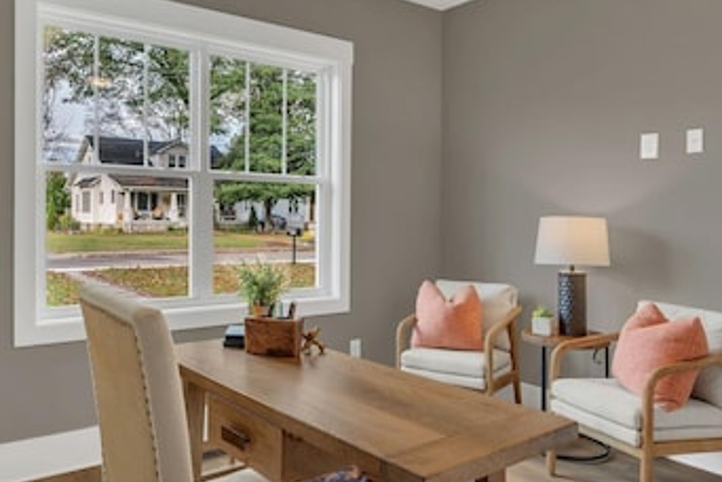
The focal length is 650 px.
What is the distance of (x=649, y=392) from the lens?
2800mm

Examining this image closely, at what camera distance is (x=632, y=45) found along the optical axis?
3.76 metres

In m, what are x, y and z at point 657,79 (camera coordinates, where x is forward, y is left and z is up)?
(3.65, -1.58, 0.87)

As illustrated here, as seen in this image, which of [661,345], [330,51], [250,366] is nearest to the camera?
[250,366]

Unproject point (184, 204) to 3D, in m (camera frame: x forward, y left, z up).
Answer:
(3.61, 1.01, 0.21)

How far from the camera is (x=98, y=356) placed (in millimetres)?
1439

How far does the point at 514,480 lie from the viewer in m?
3.20

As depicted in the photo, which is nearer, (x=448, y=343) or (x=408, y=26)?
(x=448, y=343)

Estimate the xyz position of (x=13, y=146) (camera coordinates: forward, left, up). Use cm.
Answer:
(286, 161, 43)

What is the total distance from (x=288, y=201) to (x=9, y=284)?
176 cm

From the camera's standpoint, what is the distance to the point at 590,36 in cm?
394

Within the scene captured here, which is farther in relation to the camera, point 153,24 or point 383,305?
point 383,305

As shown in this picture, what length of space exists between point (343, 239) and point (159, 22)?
1728mm

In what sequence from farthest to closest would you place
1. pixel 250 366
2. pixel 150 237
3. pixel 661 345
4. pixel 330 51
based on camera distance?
pixel 330 51 → pixel 150 237 → pixel 661 345 → pixel 250 366

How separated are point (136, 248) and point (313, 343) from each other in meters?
1.76

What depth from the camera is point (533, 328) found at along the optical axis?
3.71 metres

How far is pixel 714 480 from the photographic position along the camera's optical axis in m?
3.28

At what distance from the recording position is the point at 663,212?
363cm

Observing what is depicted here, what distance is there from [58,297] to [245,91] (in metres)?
1.62

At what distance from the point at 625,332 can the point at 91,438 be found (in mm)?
2652

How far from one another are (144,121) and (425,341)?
204 centimetres

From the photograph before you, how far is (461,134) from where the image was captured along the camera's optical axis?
184 inches

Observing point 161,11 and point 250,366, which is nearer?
point 250,366
